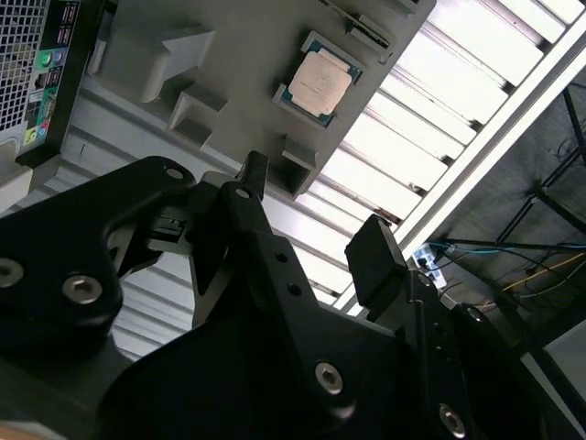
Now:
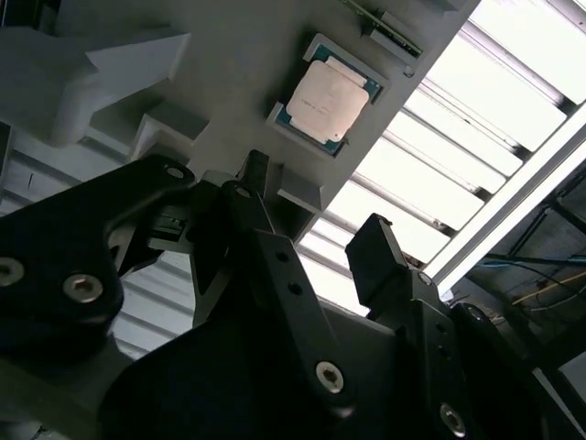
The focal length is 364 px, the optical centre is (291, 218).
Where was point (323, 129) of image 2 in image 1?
[317, 105]
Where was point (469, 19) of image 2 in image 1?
[427, 20]
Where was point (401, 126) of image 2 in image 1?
[378, 104]
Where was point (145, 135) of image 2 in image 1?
[181, 108]
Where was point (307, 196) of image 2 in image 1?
[305, 157]
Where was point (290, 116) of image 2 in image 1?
[291, 95]
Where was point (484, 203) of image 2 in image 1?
[448, 167]
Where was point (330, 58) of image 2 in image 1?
[322, 49]
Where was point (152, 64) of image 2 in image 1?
[190, 53]
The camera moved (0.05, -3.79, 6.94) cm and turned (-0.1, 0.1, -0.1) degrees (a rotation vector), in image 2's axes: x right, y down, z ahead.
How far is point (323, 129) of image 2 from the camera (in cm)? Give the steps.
In image 1: (317, 105)
Lens distortion: small
Without the rotation = (317, 105) rotated by (0.1, -0.1, 0.1) degrees = (317, 104)
Disparity in y = 104 - 129 = -25 px
Pixels from centre = 104 - 218 = -114 px
Depth = (focal length · move down - pixels from centre · move ahead) / disparity = (364 · (-3.79) - (-114) · 6.94) / (-25) = (-1379.56 - (-791.16)) / (-25) = -588.4 / (-25) = 23.5 cm
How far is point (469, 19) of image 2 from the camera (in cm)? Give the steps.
In image 1: (427, 20)
Lens distortion: small
Without the rotation = (427, 20) rotated by (0.1, -0.1, 0.1) degrees = (427, 20)
Disparity in x = 427 - 469 = -42 px
Pixels from centre = 427 - 291 = 136 px
Depth = (focal length · move right - pixels from centre · move ahead) / disparity = (364 · 0.05 - 136 · 6.94) / (-42) = (18.2 - 943.84) / (-42) = -925.64 / (-42) = 22.0 cm
